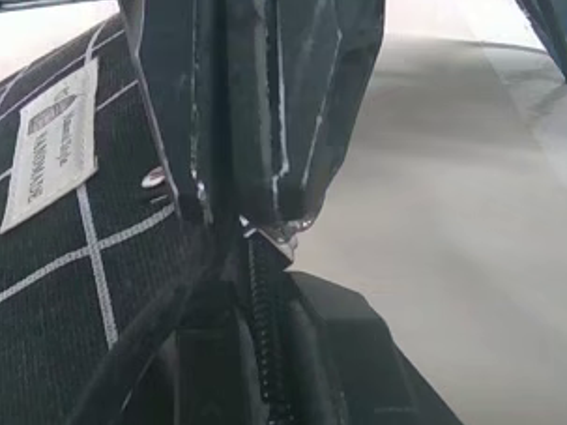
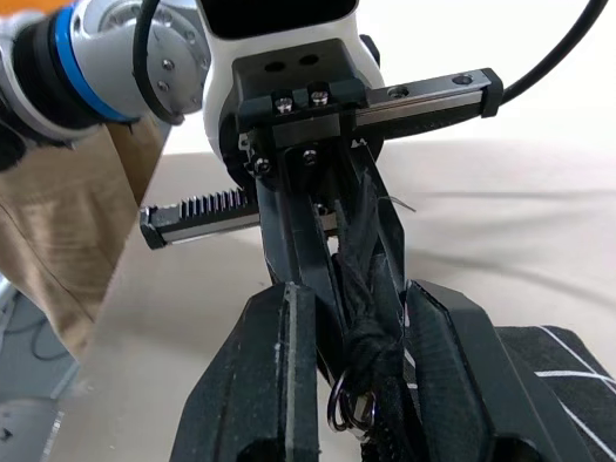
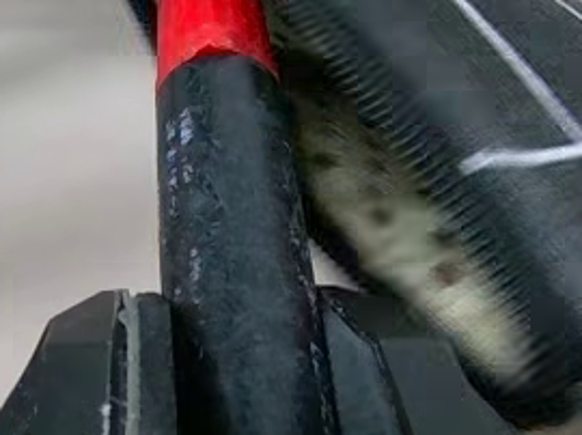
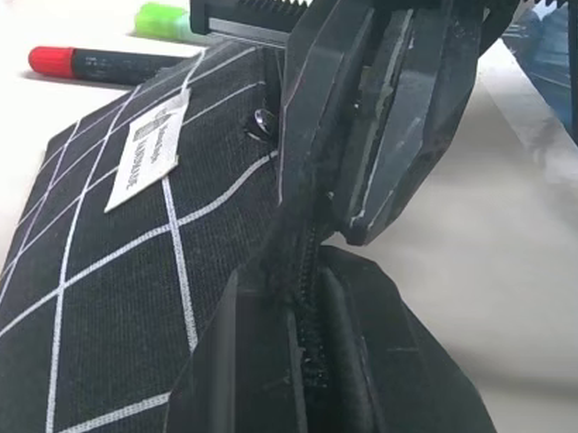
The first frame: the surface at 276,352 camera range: 3.0 in.
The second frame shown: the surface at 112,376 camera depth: 8.4 in.
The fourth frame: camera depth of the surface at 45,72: 14.2 in.
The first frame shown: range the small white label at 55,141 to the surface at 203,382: 4.6 in.
